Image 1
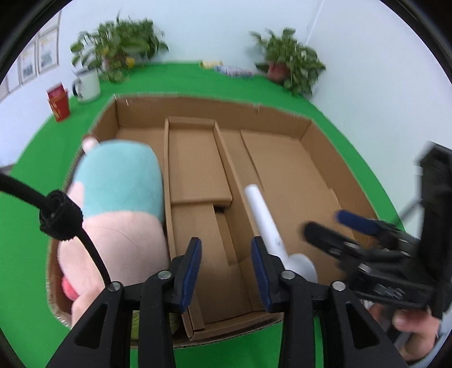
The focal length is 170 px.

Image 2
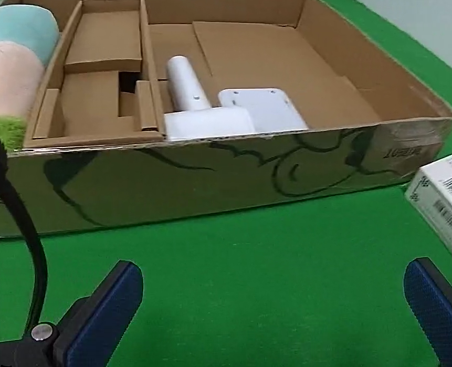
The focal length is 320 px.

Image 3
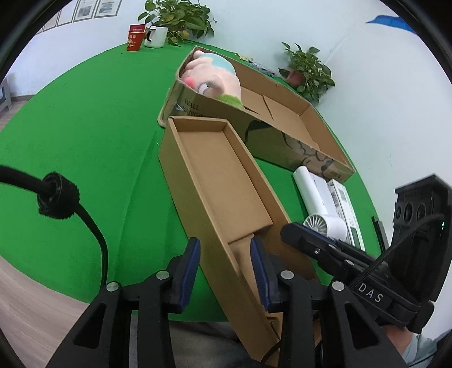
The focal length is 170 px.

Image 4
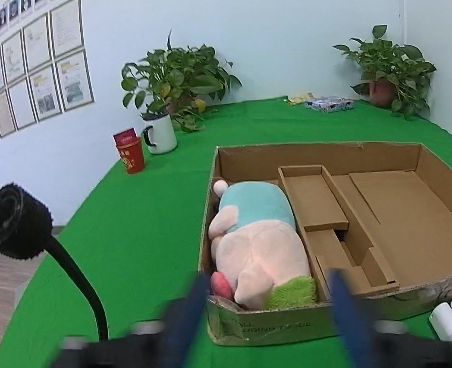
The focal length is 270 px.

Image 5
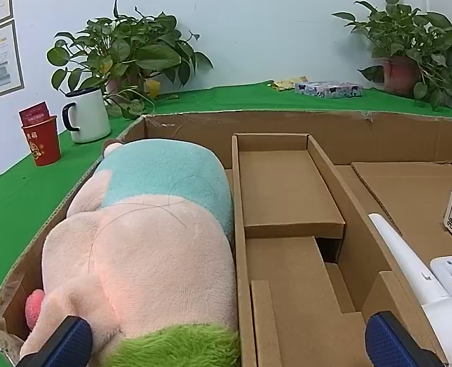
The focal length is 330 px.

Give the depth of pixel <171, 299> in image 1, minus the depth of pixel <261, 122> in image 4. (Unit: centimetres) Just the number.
-104.2
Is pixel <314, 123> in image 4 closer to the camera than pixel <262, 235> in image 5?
No.
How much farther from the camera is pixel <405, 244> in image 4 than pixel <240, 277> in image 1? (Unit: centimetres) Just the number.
19.7
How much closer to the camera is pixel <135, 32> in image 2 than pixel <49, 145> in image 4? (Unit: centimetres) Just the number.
134.8
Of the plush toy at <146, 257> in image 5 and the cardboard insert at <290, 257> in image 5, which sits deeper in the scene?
cardboard insert
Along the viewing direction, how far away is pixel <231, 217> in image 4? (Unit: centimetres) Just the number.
35.7
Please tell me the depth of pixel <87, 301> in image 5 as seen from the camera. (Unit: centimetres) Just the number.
10.8
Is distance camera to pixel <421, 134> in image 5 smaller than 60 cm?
Yes.
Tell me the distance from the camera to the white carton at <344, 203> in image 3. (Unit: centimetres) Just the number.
31.4
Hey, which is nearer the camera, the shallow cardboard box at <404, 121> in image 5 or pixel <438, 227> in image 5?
pixel <438, 227> in image 5
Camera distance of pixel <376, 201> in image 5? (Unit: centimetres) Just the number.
36.4
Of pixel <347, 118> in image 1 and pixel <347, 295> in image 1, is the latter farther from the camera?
No.
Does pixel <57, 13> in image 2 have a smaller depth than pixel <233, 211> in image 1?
No.
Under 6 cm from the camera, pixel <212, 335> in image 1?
No.
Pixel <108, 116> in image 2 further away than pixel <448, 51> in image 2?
No.
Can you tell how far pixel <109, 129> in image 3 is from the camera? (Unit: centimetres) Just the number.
21.6
